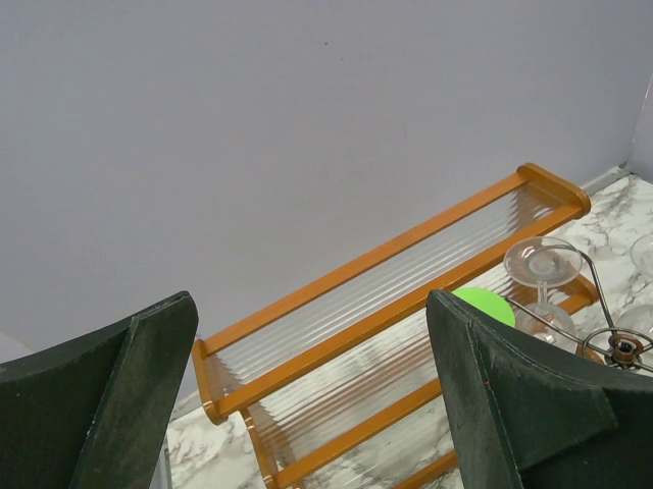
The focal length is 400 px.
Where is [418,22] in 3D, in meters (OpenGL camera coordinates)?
(0.120, 0.308, -0.538)

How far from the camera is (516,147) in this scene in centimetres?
75.1

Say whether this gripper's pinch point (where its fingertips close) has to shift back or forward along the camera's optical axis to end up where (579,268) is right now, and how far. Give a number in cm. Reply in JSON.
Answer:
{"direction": "forward", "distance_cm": 22.2}

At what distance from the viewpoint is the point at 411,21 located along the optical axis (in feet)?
1.748

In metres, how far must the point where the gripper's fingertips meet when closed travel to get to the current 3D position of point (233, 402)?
0.316

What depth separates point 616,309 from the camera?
0.672 meters

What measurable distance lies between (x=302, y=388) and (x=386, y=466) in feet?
0.642

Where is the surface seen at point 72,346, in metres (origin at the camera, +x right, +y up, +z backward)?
(-0.059, -0.022, -0.091)

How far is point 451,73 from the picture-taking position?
1.982ft

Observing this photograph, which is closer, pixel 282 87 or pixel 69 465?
pixel 69 465

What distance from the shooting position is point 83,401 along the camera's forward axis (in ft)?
0.263

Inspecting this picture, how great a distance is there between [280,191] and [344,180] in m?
0.107

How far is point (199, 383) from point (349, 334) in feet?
0.554

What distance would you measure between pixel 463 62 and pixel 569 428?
0.642 metres

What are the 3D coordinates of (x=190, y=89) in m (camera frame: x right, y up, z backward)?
(-0.168, 0.193, -0.478)

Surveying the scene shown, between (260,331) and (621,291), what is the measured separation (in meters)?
0.630

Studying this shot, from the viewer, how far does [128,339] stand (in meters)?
0.098

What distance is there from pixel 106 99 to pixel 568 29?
0.692 meters

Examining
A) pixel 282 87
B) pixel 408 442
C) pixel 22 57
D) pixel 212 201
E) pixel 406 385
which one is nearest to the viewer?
pixel 22 57

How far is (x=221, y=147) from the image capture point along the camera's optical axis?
0.534 meters

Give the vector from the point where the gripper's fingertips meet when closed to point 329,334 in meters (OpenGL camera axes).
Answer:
(0.006, -0.087, -0.349)

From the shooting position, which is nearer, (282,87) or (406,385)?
(282,87)

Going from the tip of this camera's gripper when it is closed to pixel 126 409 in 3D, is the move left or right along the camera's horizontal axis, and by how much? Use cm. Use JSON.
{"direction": "left", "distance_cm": 4.3}

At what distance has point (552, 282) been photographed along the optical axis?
1.226 ft

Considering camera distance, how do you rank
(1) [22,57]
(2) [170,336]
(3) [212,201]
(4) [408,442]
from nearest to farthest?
(2) [170,336]
(1) [22,57]
(3) [212,201]
(4) [408,442]

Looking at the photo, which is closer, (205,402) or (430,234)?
(205,402)

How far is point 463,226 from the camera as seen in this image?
0.519 metres
